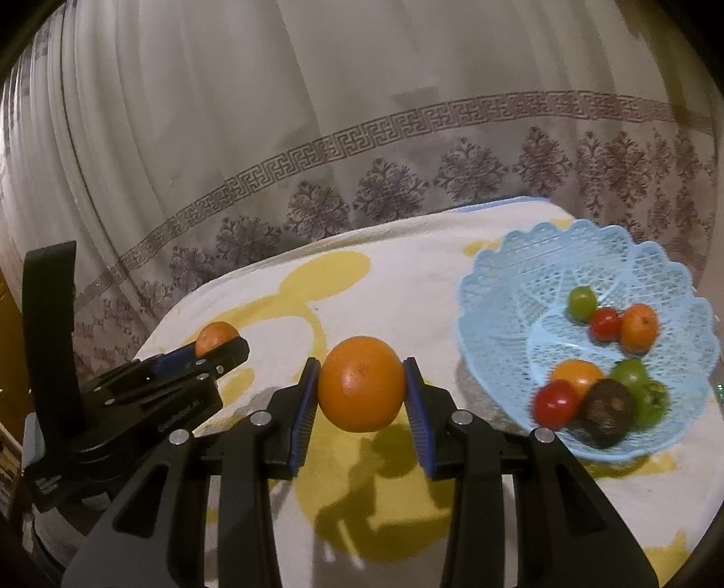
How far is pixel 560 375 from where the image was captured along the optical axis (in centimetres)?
13.3

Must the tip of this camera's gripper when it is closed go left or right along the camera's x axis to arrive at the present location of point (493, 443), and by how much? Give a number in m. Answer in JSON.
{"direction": "right", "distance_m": 0.036}

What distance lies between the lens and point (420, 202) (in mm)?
498

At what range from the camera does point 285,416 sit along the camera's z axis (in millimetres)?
80

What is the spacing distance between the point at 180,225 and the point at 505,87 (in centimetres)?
73.0

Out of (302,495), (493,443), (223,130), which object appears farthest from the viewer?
(223,130)

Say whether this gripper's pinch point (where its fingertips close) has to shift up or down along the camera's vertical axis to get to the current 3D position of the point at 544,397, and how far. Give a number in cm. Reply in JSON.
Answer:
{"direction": "down", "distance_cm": 1.9}

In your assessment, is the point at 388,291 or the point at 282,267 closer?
the point at 388,291

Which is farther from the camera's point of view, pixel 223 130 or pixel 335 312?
pixel 223 130

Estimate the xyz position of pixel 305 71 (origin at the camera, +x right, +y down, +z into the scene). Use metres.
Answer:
(-0.091, -0.383, 0.352)

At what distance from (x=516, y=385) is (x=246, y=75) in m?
0.582

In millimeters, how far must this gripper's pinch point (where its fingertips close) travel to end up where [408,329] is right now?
142

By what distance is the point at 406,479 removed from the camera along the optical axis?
0.499 ft

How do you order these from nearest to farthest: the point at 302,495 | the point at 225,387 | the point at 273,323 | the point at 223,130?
1. the point at 302,495
2. the point at 225,387
3. the point at 273,323
4. the point at 223,130

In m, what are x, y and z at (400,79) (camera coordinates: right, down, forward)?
(0.070, -0.362, 0.356)

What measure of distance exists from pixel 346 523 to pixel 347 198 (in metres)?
0.495

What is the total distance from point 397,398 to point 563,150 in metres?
0.545

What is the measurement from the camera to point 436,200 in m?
0.496

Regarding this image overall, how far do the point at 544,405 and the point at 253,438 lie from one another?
14.0 cm

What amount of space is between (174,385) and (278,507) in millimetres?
128

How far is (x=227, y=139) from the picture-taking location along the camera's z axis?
426 mm

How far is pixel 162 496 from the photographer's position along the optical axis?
1.59 inches

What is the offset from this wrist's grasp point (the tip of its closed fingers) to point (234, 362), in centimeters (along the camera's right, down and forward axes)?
(-8.5, 0.8, 4.2)

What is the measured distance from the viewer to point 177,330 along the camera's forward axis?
1.432 ft

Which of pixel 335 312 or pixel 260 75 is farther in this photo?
pixel 260 75

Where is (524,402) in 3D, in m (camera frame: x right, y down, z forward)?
(0.101, 0.065, 0.140)

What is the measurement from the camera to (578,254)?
7.90 inches
